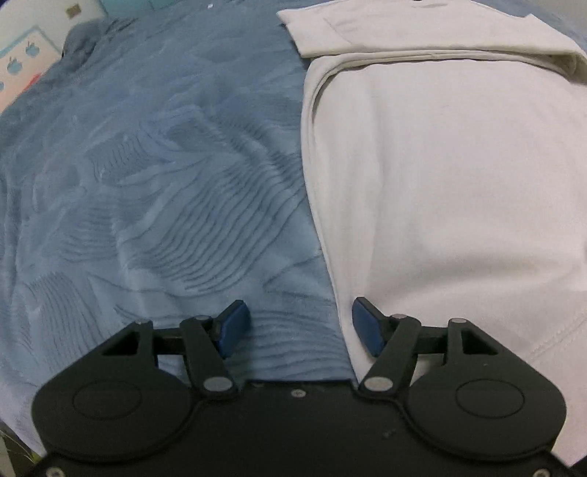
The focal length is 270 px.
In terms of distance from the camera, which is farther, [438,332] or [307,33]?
[307,33]

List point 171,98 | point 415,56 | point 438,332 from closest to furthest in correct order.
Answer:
point 438,332 → point 415,56 → point 171,98

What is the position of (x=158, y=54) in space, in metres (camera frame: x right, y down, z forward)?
(-0.228, -0.306, 0.324)

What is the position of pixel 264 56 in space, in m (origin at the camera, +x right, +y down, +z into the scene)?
(-0.036, -0.194, 0.237)

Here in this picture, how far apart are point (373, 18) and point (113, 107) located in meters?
0.35

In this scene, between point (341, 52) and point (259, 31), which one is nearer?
point (341, 52)

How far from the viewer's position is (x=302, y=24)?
24.0cm

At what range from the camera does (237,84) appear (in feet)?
0.71

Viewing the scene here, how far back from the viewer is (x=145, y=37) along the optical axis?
414 millimetres

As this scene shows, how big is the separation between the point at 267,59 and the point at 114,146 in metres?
0.18

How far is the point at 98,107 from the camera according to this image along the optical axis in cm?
28.8

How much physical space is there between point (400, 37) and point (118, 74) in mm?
448

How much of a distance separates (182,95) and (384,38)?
0.21 metres

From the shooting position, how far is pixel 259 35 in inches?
10.56

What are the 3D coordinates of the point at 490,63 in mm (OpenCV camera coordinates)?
(188, -175, 175)

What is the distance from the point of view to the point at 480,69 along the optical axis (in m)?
0.17

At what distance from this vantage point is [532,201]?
0.11 metres

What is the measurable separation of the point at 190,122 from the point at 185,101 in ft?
0.13

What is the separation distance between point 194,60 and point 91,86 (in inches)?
11.83

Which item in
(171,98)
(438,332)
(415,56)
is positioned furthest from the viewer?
(171,98)

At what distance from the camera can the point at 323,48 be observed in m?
0.20

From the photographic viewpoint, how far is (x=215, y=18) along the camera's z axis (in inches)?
13.86
